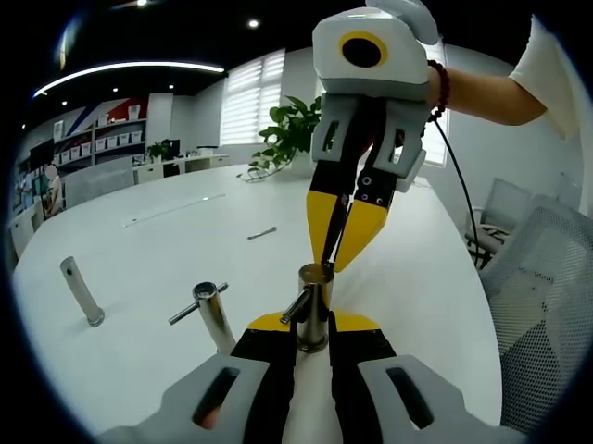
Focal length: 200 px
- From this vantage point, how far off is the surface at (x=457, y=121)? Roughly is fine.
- 1509 mm
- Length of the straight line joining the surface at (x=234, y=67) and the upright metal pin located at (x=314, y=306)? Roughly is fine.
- 4773 mm
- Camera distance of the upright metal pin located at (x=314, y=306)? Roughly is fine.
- 101 mm
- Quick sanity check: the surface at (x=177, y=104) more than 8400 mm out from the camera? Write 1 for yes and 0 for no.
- 0
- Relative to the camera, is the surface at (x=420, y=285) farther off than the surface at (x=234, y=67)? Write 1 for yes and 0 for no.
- 0
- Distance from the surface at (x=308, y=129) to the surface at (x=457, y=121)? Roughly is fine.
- 2023 mm
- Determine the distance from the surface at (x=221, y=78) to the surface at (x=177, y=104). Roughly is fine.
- 1627 mm
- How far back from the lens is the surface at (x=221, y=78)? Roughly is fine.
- 3220 mm
